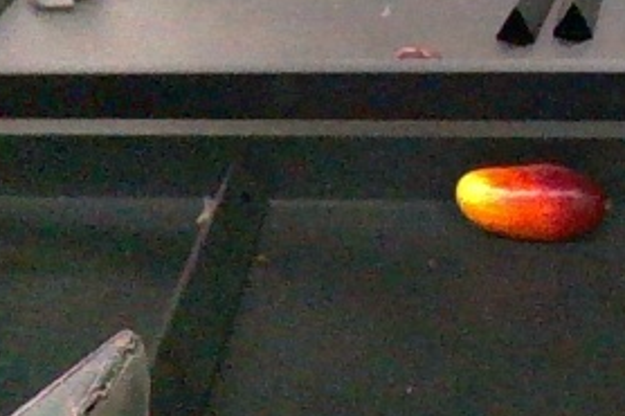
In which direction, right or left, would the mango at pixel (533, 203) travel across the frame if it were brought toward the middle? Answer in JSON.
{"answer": "left"}

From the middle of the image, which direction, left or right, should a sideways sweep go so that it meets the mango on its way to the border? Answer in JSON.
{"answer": "right"}

